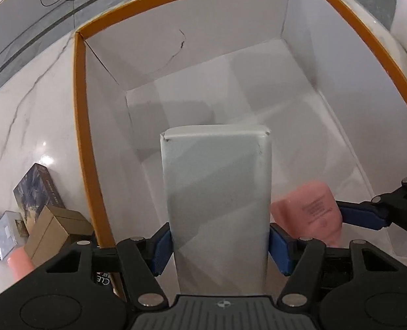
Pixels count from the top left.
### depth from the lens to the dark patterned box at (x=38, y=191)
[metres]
It's 0.239 m away.

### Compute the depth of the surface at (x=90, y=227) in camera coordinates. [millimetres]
That's 232 mm.

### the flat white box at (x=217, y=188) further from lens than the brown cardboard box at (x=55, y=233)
no

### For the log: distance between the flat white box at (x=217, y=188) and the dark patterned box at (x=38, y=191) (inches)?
9.1 in or so.

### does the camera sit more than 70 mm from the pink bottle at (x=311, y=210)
yes

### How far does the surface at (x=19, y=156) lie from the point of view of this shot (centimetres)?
Approximately 28.9 cm.

